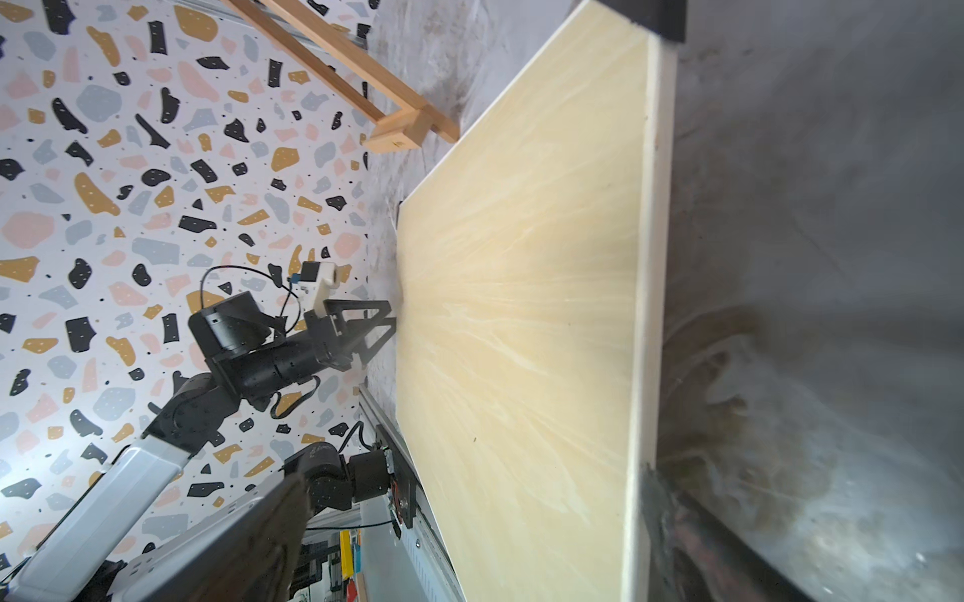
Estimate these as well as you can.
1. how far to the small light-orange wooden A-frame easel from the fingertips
297 millimetres
